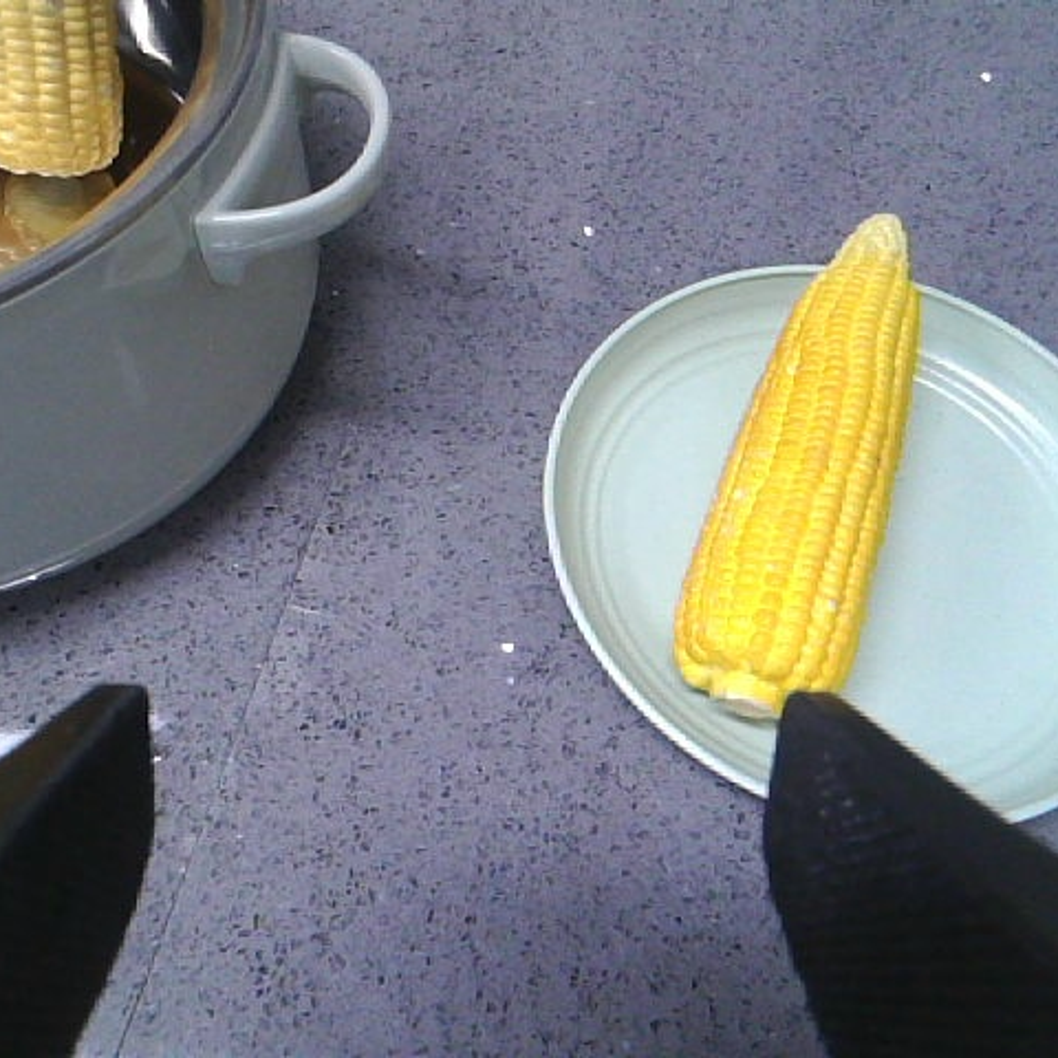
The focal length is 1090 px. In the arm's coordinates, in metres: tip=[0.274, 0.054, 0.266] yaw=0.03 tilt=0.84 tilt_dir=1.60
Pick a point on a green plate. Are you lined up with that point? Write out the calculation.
Green plate: at (1017, 655)
Where the gripper would land if it went straight down: (453, 943)
Offset right in the picture ≈ 0.173 m
Offset up in the picture ≈ 0.085 m
Picture right, in the arm's axes = (cos(yaw), sin(yaw)) = (cos(0.03), sin(0.03)) = (1.000, 0.030)
Picture up, in the arm's axes = (-sin(yaw), cos(yaw)) = (-0.030, 1.000)
Move = offset right × picture right + offset up × picture up = 0.173 × (1.000, 0.030) + 0.085 × (-0.030, 1.000) = (0.170, 0.090) m
New position = tip + move = (0.274, 0.054) + (0.170, 0.090) = (0.444, 0.144) m
Distance to move = √(0.170² + 0.090²) = 0.192 m
Lined up (within 0.02 m)? 0.192 ≥ 0.02, so no
